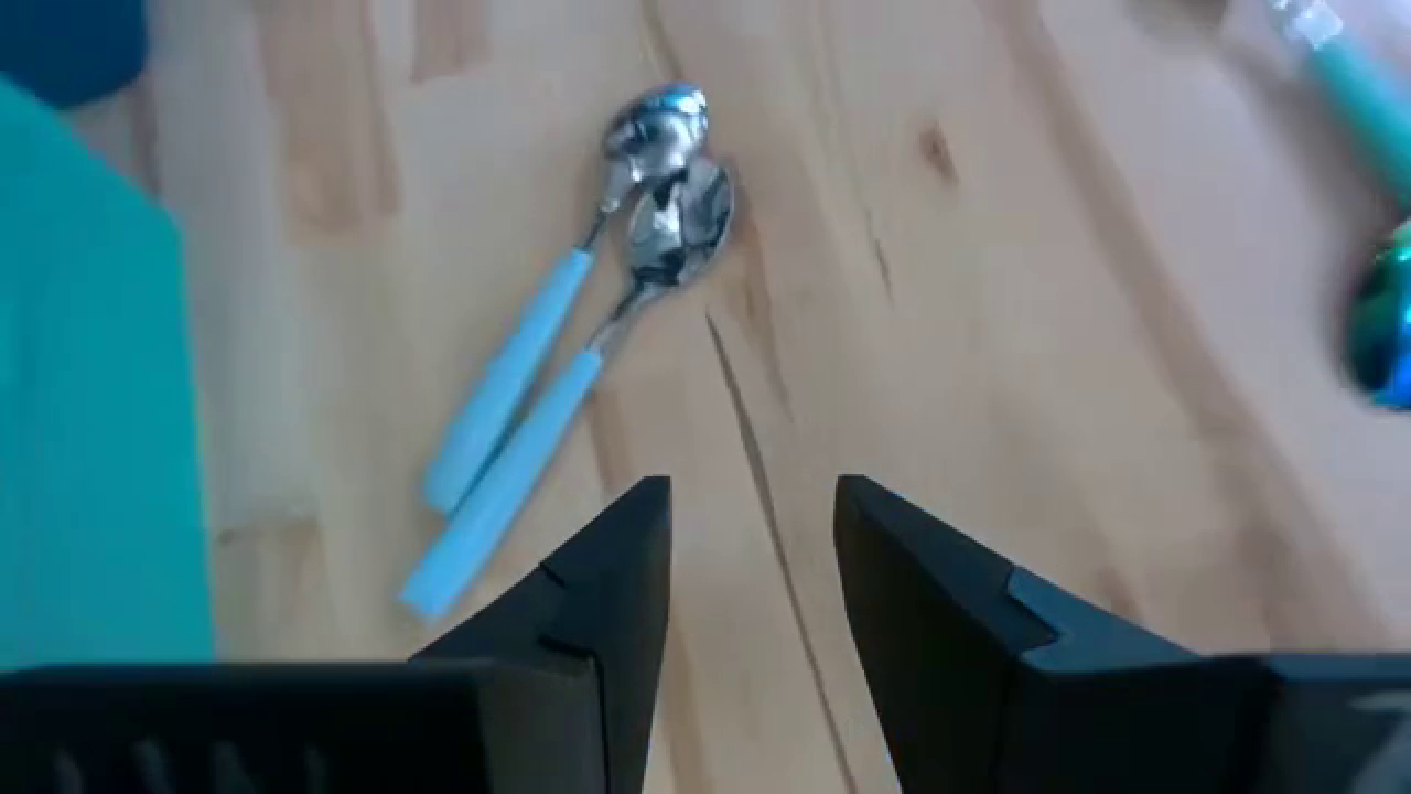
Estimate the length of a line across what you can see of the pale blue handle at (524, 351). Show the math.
True span ≈ 9.0 cm
Edge pixels: (431, 506), (585, 252)
Span in pixels = √((585 - 431)² + (506 - 252)²) = 297 px
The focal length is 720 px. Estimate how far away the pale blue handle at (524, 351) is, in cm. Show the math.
Depth = focal length · true span / span in pixels = 720 · 9.0 / 297 = 21.8 cm
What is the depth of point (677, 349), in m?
0.22
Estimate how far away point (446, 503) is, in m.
0.21
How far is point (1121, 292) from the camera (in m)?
0.21
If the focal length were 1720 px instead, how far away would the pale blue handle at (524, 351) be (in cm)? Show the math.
Depth = focal length · true span / span in pixels = 1720 · 9.0 / 297 = 52.1 cm
